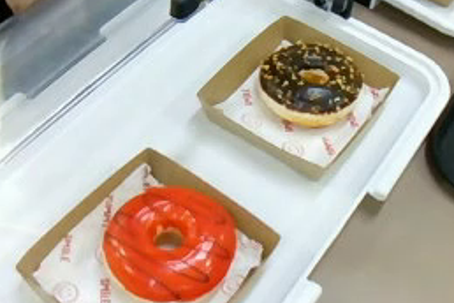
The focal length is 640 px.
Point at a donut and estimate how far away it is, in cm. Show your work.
Pixel: (171, 235)
Endpoints: (126, 290), (214, 201)
Size in pixels = sqrt((214 - 126)**2 + (290 - 201)**2) = 125 px
Real size ~ 9.0 cm
Depth = focal length * real size / size in pixels = 640 * 9.0 / 125 = 46.1 cm
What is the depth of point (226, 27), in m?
0.619
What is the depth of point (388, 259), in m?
0.495
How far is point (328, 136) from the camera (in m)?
0.546
